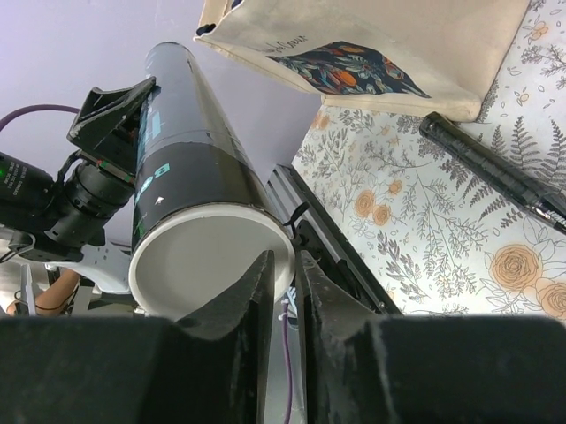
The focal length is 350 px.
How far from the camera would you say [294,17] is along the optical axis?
29.7 cm

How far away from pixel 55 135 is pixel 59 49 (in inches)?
6.02

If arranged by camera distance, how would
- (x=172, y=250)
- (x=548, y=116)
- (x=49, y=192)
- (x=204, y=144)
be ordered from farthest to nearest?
(x=49, y=192) → (x=548, y=116) → (x=204, y=144) → (x=172, y=250)

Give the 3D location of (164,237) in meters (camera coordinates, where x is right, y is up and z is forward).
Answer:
(-0.046, -0.008, 0.130)

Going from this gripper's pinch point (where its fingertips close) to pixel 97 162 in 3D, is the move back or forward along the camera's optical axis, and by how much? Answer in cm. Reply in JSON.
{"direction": "forward", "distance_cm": 15.5}

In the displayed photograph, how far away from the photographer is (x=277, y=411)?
51.5 centimetres

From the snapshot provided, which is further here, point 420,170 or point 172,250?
point 420,170

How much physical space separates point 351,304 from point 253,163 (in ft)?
2.23

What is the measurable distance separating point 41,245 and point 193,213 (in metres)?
0.34

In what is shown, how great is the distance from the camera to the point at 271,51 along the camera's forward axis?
1.442 feet

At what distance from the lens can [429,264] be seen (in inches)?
14.27

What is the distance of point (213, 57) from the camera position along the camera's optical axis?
614 millimetres

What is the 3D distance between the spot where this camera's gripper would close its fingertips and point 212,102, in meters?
0.14

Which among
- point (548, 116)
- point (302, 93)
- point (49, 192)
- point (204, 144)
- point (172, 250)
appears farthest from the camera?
point (302, 93)

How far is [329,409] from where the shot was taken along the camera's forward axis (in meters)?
0.06

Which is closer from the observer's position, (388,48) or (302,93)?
(388,48)

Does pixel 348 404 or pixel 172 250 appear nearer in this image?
pixel 348 404

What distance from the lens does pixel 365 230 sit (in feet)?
1.51

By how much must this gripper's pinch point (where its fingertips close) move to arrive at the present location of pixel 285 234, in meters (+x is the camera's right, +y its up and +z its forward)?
(0.001, 0.012, -0.007)

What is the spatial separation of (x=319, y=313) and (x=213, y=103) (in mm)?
187

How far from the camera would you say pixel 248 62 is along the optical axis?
1.817 feet

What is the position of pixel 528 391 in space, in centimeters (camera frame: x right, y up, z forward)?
(2.1, -1.5, 2.9)

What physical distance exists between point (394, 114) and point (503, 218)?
219 millimetres

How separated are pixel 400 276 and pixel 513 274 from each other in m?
0.12

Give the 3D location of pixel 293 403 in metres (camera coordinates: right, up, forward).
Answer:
(0.010, -0.269, 0.493)

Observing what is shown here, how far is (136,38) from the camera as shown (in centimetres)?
56.6

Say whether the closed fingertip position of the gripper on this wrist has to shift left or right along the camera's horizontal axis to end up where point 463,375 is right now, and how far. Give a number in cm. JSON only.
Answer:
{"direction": "right", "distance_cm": 1.7}
